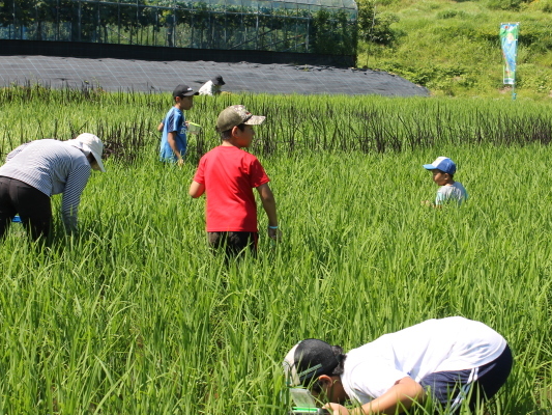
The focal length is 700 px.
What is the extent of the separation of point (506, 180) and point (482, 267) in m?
3.34

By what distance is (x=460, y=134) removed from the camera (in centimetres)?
984

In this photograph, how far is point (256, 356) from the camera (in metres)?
2.59

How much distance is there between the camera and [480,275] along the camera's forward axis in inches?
130

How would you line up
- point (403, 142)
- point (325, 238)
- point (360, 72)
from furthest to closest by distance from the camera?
point (360, 72) → point (403, 142) → point (325, 238)

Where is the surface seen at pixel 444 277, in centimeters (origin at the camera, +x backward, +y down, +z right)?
(-330, 33, 80)

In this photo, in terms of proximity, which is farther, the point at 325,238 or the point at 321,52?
the point at 321,52

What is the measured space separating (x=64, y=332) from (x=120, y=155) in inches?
181

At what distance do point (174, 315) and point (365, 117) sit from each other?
29.3ft

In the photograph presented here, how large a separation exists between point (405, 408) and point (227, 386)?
611 millimetres

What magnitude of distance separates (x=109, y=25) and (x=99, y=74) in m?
4.19

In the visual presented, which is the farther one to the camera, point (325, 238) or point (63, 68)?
point (63, 68)

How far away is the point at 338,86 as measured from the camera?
21.4m

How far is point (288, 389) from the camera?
84.3 inches

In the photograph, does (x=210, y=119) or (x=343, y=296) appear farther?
(x=210, y=119)

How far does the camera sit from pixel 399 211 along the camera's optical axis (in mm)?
5007

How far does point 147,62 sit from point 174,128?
15.5m

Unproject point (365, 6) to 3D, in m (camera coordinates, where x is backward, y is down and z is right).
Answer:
(-32.30, -9.25, 4.11)

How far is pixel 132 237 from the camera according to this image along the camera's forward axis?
399 centimetres

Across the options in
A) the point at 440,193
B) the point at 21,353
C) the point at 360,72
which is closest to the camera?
the point at 21,353

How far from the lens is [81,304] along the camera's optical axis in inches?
119

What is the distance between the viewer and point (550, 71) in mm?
30106

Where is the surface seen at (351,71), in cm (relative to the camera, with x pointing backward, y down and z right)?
(-2396, -467, 259)
